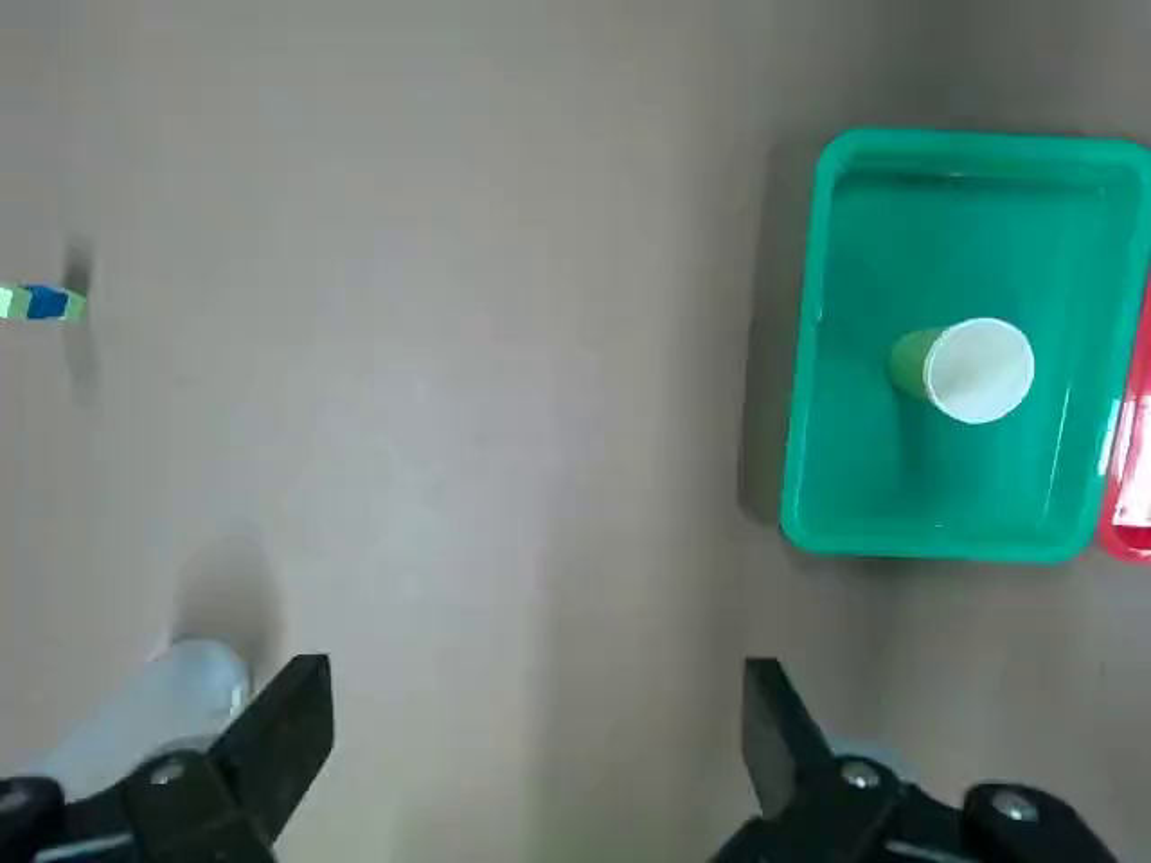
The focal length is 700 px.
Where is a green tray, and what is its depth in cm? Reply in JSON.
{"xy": [941, 229], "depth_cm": 55.3}
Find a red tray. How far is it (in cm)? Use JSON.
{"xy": [1124, 522], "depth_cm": 58.5}
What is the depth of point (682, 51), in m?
0.53
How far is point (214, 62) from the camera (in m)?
0.54
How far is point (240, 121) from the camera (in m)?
0.55
